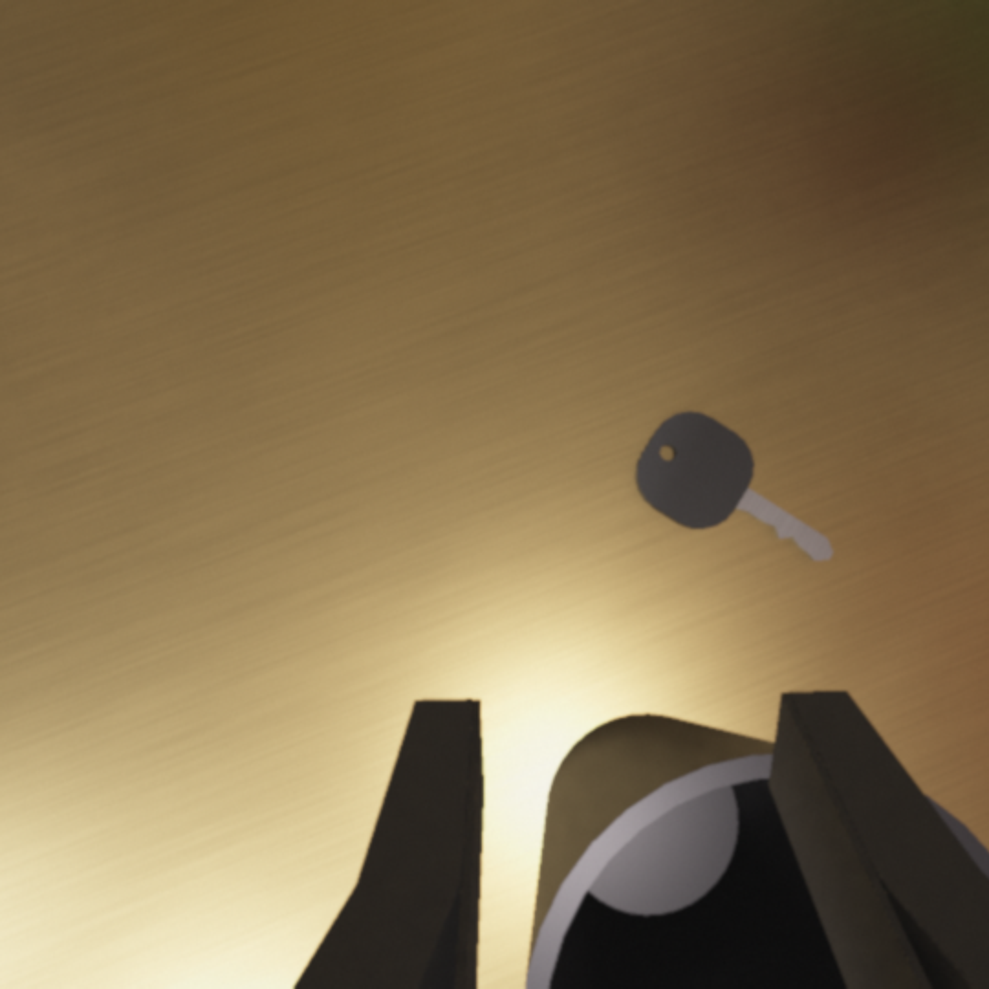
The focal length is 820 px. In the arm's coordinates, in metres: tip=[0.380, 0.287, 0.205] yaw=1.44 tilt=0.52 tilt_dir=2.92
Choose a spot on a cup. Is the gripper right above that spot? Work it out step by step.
Cup: at (682, 870)
Going straight down, the gripper lands at: (540, 640)
Offset right in the image: about 0.032 m
Offset up in the image: about -0.054 m
Image right, in the arm's axes = (cos(yaw), sin(yaw)) = (cos(1.44), sin(1.44)) = (0.130, 0.991)
Image up, in the arm's axes = (-sin(yaw), cos(yaw)) = (-0.991, 0.130)
Move = offset right * image right + offset up * image up = 0.032 * (0.130, 0.991) + (-0.054) * (-0.991, 0.130) = (0.058, 0.025) m
Goal = tip + move = (0.380, 0.287) + (0.058, 0.025) = (0.438, 0.312) m
Length of the move = sqrt(0.058^2 + 0.025^2) = 0.063 m
Lined up (within 0.02 m)? 0.063 >= 0.02, so no
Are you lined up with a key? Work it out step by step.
Key: at (711, 480)
Going straight down, the gripper lands at: (540, 640)
Offset right in the image: about 0.043 m
Offset up in the image: about 0.039 m
Image right, in the arm's axes = (cos(yaw), sin(yaw)) = (cos(1.44), sin(1.44)) = (0.130, 0.991)
Image up, in the arm's axes = (-sin(yaw), cos(yaw)) = (-0.991, 0.130)
Move = offset right * image right + offset up * image up = 0.043 * (0.130, 0.991) + 0.039 * (-0.991, 0.130) = (-0.033, 0.048) m
Goal = tip + move = (0.380, 0.287) + (-0.033, 0.048) = (0.347, 0.335) m
Length of the move = sqrt((-0.033)^2 + 0.048^2) = 0.058 m
Lined up (within 0.02 m)? 0.058 >= 0.02, so no
